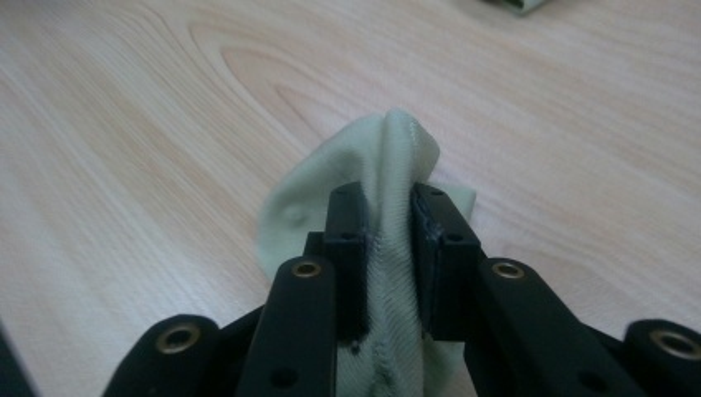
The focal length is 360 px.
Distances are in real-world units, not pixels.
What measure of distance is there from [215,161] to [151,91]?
0.053 m

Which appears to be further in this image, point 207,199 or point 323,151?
point 207,199

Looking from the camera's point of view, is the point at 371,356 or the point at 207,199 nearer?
the point at 371,356

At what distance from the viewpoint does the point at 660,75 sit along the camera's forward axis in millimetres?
143

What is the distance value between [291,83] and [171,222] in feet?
0.246

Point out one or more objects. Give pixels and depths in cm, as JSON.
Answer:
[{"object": "pale green cloth", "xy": [389, 156], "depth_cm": 10.3}]

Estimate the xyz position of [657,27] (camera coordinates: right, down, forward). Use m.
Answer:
(0.134, -0.074, 0.155)

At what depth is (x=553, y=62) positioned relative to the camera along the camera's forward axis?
150 mm

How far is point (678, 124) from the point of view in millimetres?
132

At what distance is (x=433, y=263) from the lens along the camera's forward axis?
0.248 ft

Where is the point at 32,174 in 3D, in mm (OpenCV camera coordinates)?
(-126, -9, 142)

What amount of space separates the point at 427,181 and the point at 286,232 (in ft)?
0.145

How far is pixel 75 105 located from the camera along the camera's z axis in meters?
0.158

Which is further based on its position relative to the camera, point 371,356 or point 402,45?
point 402,45

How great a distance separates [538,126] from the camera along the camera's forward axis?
136 mm

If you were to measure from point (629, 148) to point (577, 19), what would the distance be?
71 mm

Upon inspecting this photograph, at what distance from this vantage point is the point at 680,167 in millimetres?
124

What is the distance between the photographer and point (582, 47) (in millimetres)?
153
